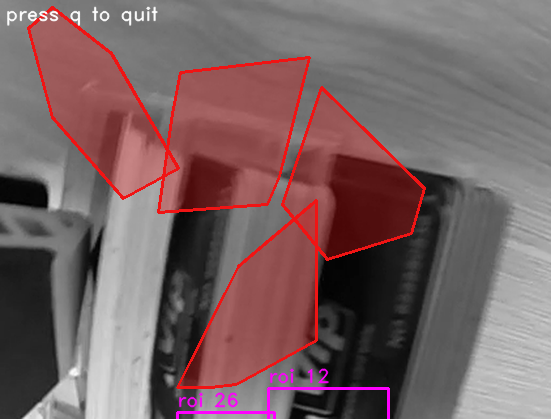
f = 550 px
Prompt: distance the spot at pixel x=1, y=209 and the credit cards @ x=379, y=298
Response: Roughly 0.089 m

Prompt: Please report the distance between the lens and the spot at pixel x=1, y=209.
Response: Roughly 0.118 m

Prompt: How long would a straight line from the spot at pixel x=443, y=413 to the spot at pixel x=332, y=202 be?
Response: Roughly 0.051 m

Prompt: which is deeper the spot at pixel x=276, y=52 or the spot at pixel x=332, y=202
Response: The spot at pixel x=276, y=52

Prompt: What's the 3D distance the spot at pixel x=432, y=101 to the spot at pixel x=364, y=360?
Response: Roughly 0.100 m

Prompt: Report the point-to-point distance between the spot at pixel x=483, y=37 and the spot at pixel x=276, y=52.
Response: Roughly 0.071 m

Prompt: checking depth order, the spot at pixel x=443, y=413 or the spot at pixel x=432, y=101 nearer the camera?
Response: The spot at pixel x=443, y=413

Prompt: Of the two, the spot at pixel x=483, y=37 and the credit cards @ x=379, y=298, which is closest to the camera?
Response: The credit cards @ x=379, y=298

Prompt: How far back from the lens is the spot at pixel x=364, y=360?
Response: Roughly 0.111 m

